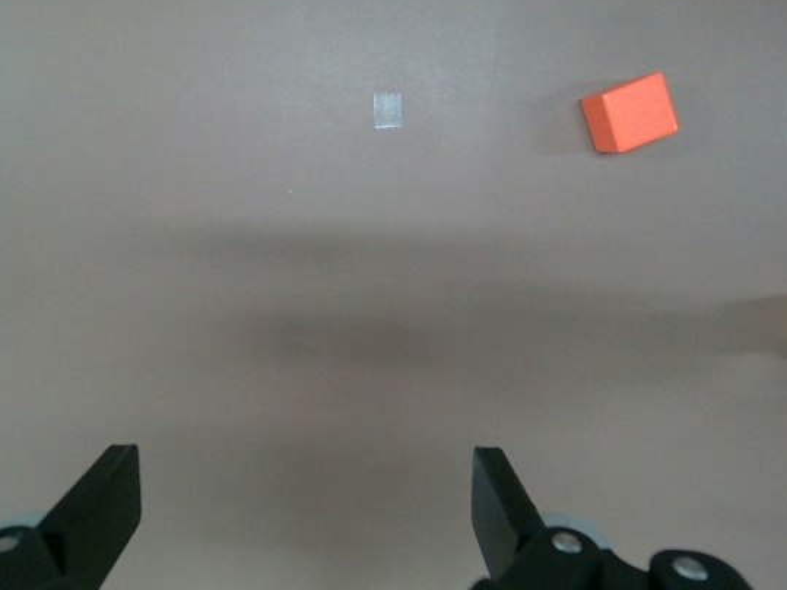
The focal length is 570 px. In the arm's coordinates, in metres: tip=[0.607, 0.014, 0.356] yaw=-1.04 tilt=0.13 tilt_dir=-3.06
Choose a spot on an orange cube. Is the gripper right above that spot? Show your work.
Orange cube: at (632, 114)
Going straight down, the gripper lands at: (353, 233)
Error right in the picture ≈ 0.226 m
Error up in the picture ≈ 0.100 m
Picture right, in the arm's axes = (cos(yaw), sin(yaw)) = (cos(-1.04), sin(-1.04)) = (0.506, -0.862)
Picture up, in the arm's axes = (-sin(yaw), cos(yaw)) = (0.862, 0.506)
Move = error right × picture right + error up × picture up = 0.226 × (0.506, -0.862) + 0.100 × (0.862, 0.506) = (0.201, -0.144) m
Goal = tip + move = (0.607, 0.014) + (0.201, -0.144) = (0.808, -0.130) m
Length of the move = √(0.201² + (-0.144)²) = 0.247 m
Lined up (within 0.02 m)? 0.247 ≥ 0.02, so no
